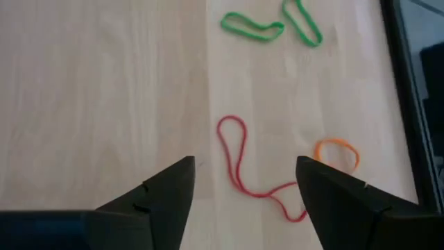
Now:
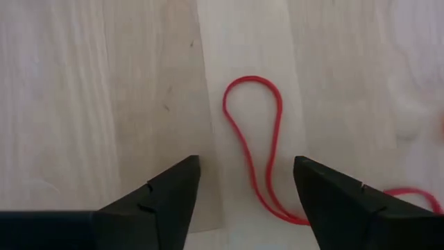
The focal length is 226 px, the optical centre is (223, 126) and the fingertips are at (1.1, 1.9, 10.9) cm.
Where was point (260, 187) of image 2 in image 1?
[233, 175]
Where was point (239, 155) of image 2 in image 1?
[224, 157]
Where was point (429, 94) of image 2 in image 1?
[309, 136]
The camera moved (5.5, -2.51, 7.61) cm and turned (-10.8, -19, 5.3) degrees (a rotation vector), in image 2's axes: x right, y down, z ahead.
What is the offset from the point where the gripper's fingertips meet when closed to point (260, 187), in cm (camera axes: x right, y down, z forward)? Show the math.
In image 1: (233, 175)
Lens distortion: small
Without the rotation = (233, 175) rotated by (10.8, 19, -5.3) degrees = (314, 129)
Disparity in y = 129 - 187 = -58 px
Pixels from centre = 129 - 126 = 3 px
Depth = (focal length × move down - pixels from centre × move ahead) / disparity = (226 × (-2.51) - 3 × 7.61) / (-58) = (-567.26 - 22.83) / (-58) = -590.09 / (-58) = 10.2 cm
Right of the camera = (x - centre x) × depth / focal length = (260 - 223) × 10.2 / 226 = 1.7 cm
Down from the camera = (y - centre y) × depth / focal length = (187 - 126) × 10.2 / 226 = 2.8 cm
From the fingertips = (right, down, depth) - fingertips = (1.7, 2.8, 10.2) - (1.1, 1.9, 10.9) = (0.6, 0.9, -0.7) cm
Would closing now pinch that exact spot? yes
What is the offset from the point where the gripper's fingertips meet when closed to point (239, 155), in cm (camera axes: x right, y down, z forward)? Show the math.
In image 1: (224, 157)
Lens distortion: small
Without the rotation = (224, 157) rotated by (10.8, 19, -5.3) degrees = (303, 111)
Disparity in x = 303 - 239 = 64 px
Pixels from centre = 303 - 223 = 80 px
Depth = (focal length × move right - pixels from centre × move ahead) / disparity = (226 × 5.5 - 80 × 7.61) / 64 = (1243 - 608.8) / 64 = 634.2 / 64 = 9.9 cm
Right of the camera = (x - centre x) × depth / focal length = (239 - 223) × 9.9 / 226 = 0.7 cm
Down from the camera = (y - centre y) × depth / focal length = (155 - 126) × 9.9 / 226 = 1.3 cm
From the fingertips = (right, down, depth) - fingertips = (0.7, 1.3, 9.9) - (1.1, 1.9, 10.9) = (-0.4, -0.6, -1.0) cm
Would closing now pinch that exact spot? yes
